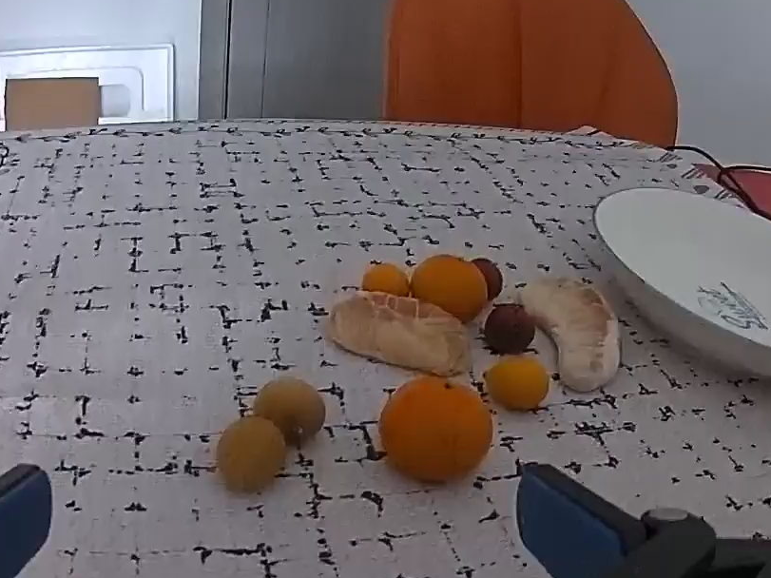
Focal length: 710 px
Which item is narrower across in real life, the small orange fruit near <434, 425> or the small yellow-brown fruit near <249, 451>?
the small yellow-brown fruit
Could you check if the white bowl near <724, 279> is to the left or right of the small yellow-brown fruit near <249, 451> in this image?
right
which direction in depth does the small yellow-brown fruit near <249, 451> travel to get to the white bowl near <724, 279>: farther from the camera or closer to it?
farther
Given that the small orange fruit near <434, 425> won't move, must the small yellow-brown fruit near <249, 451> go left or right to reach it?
right
